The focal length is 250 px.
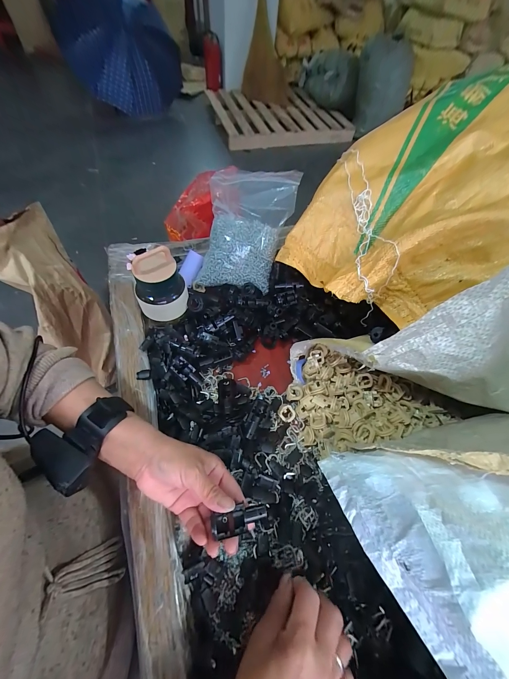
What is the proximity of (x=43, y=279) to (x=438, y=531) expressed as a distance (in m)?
0.908

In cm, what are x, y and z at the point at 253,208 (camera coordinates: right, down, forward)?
(-0.2, -22.8, 44.3)

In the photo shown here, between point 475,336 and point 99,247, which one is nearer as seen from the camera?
point 475,336

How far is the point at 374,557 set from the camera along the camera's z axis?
234 millimetres

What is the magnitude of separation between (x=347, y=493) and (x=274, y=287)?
330 mm

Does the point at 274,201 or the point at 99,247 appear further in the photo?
the point at 99,247

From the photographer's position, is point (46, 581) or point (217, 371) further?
point (217, 371)

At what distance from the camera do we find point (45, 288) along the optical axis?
0.684m

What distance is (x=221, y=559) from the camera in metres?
0.285

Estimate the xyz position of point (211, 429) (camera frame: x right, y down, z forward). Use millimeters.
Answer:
(-58, 121, 344)

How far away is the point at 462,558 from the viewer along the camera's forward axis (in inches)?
7.89

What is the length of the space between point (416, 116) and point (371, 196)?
134mm

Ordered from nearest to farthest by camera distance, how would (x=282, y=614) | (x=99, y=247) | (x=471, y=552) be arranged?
(x=471, y=552) → (x=282, y=614) → (x=99, y=247)

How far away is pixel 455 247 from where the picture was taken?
31.9 cm

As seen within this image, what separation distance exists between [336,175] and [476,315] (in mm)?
293

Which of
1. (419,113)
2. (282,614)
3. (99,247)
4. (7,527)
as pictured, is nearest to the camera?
(7,527)

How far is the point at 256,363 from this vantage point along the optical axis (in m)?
0.421

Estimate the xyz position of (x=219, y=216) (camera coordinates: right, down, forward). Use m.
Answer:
(-0.060, -0.211, 0.435)

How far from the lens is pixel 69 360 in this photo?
0.296 metres

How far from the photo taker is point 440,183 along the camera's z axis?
365mm

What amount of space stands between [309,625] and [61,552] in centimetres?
25.8

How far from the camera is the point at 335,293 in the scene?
351 millimetres

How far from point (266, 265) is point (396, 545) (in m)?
0.395
